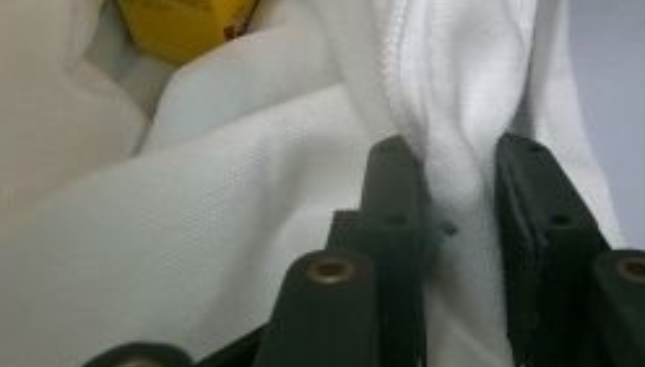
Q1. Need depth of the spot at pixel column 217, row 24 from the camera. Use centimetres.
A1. 16.9 centimetres

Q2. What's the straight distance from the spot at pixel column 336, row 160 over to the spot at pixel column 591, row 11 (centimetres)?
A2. 15.3 centimetres

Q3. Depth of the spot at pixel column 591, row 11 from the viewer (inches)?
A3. 8.6 inches

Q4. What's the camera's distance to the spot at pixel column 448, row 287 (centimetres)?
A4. 8.7 centimetres

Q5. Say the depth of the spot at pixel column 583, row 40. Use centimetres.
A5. 21.1 centimetres

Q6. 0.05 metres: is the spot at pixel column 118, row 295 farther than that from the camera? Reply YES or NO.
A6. YES

